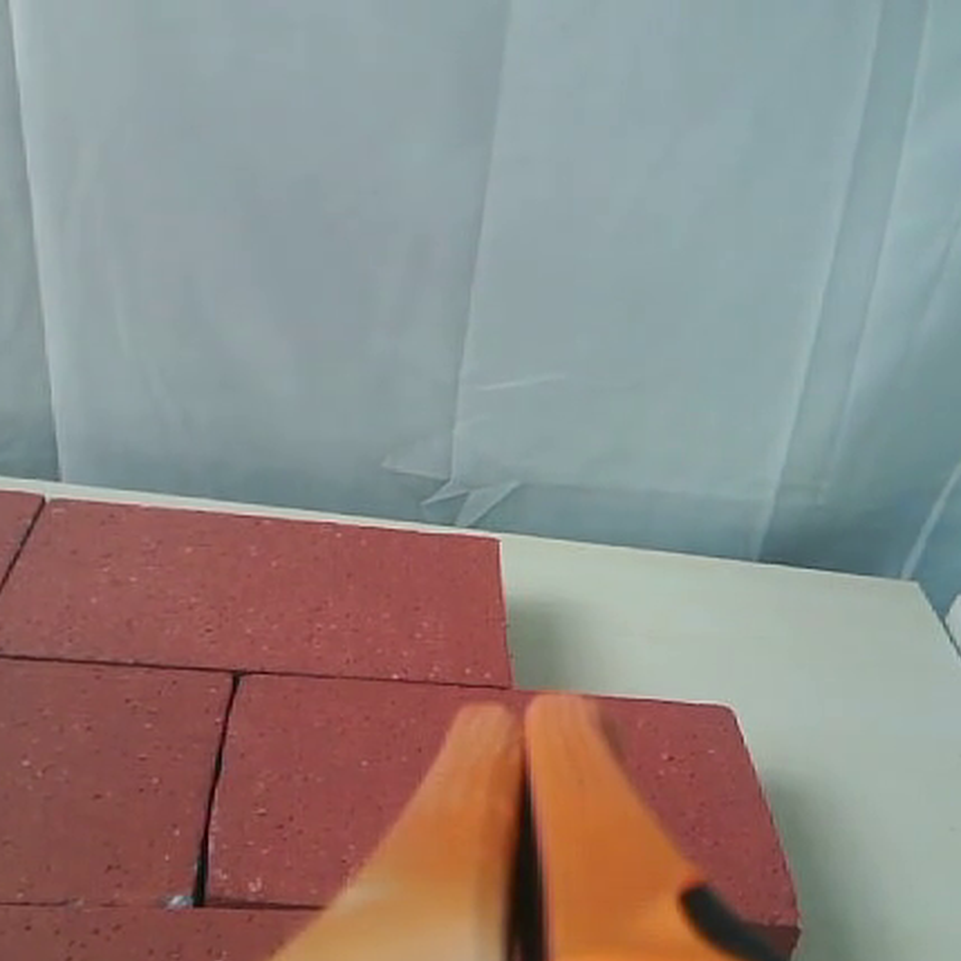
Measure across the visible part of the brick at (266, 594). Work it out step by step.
Actual size ≈ 23.2 cm
Edge pixels: (12, 575), (503, 612)
Size in the image = sqrt((503 - 12)^2 + (612 - 575)^2) = 492 px
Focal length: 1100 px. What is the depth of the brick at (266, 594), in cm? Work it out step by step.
Distance = focal length * actual size / size in the image = 1100 * 23.2 / 492 = 51.9 cm
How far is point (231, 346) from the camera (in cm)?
66.8
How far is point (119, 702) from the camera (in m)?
0.467
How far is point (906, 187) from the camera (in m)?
0.623
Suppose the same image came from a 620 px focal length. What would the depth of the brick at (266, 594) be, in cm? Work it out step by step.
Distance = focal length * actual size / size in the image = 620 * 23.2 / 492 = 29.2 cm
